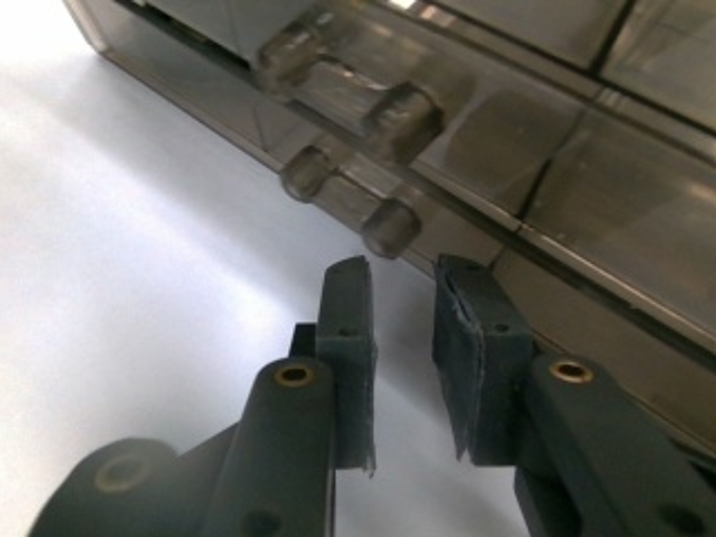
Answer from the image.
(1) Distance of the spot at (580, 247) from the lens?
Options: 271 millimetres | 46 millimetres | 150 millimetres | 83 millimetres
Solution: 83 millimetres
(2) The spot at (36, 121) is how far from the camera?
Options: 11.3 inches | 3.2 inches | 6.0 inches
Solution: 6.0 inches
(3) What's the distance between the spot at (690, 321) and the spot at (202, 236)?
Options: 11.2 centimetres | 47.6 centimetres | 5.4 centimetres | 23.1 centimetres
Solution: 11.2 centimetres
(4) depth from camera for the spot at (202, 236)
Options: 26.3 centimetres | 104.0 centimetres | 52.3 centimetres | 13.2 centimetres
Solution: 13.2 centimetres
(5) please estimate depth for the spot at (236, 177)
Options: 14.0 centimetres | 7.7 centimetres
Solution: 14.0 centimetres
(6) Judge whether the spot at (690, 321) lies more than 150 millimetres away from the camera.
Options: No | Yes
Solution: No
